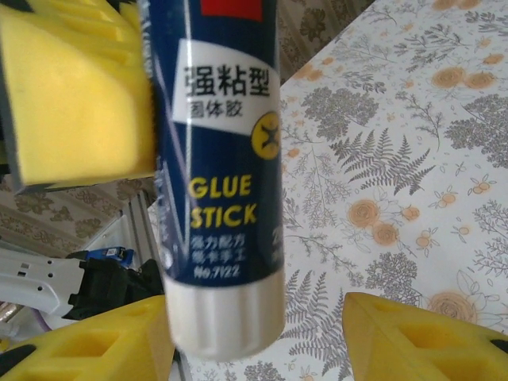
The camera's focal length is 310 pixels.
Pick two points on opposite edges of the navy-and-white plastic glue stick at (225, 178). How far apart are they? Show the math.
Real span ~ 2.1 cm
Edge pixels: (157, 181), (280, 176)
Span in pixels = sqrt((280 - 157)**2 + (181 - 176)**2) = 123 px
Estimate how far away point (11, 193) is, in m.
0.622
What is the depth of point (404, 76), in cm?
48.8
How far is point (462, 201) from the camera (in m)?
0.350
